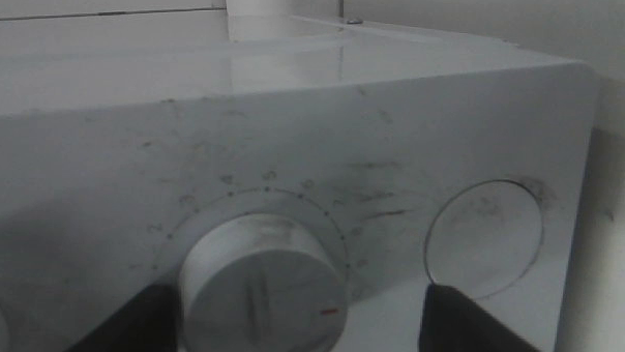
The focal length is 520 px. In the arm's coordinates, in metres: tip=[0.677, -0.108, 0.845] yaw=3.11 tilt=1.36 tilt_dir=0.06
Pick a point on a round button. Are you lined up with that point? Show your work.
Round button: pixel (480, 236)
Where the gripper would land, going straight down: (294, 326)
Error right in the picture ~ -0.012 m (as if seen from straight overhead; perspective puts the point's pixel right of the landing spot)
Error up in the picture ~ 0.011 m
Picture right, in the arm's axes = (cos(yaw), sin(yaw)) = (cos(3.11), sin(3.11)) = (-1.000, 0.032)
Picture up, in the arm's axes = (-sin(yaw), cos(yaw)) = (-0.032, -1.000)
Move = error right * picture right + error up * picture up = -0.012 * (-1.000, 0.032) + 0.011 * (-0.032, -1.000) = (0.012, -0.011) m
New position = tip + move = (0.677, -0.108) + (0.012, -0.011) = (0.689, -0.119) m
Length of the move = sqrt(0.012**2 + (-0.011)**2) = 0.016 m
Lined up (within 0.02 m)? 0.016 < 0.02, so yes
